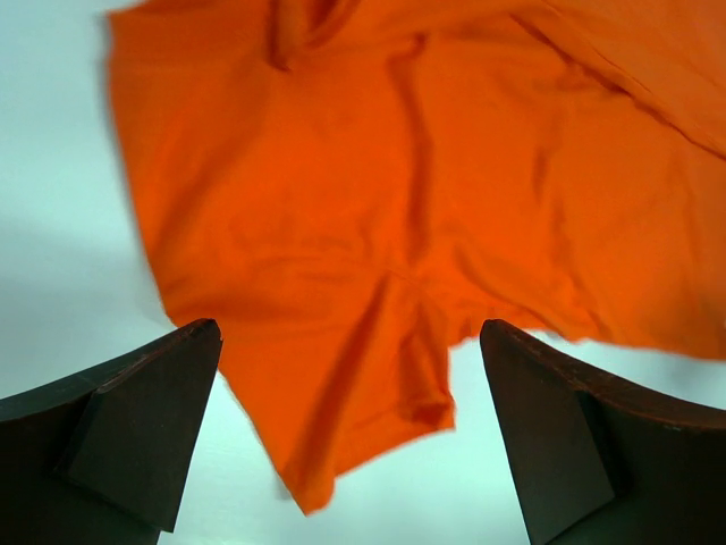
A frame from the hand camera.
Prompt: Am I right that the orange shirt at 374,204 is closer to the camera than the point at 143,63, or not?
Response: No

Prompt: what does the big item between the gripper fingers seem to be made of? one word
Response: Fabric

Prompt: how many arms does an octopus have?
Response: An octopus has eight arms.

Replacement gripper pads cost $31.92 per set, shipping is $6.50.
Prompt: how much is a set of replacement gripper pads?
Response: A set of replacement gripper pads costs $31.92.

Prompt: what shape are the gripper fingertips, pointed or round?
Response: The gripper fingertips taper to blunt points.

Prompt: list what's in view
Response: An orange garment that looks like a shirt, a pale surface under it, and two dark gripper fingers.

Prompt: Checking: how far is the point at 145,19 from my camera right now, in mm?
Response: 201 mm

